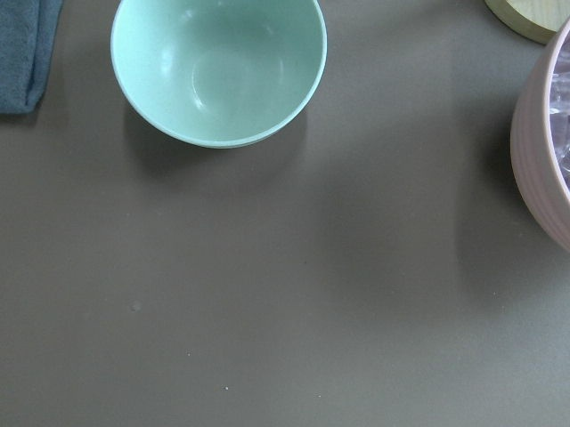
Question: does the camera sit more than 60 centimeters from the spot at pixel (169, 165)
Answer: no

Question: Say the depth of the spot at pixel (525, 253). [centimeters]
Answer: 30.5 centimeters

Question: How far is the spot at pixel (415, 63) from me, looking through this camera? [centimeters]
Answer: 31.9 centimeters

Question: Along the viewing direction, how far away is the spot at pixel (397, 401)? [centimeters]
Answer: 29.1 centimeters

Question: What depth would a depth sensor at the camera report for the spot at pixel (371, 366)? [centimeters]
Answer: 29.3 centimeters

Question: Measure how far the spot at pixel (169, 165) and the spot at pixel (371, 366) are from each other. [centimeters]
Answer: 20.7 centimeters

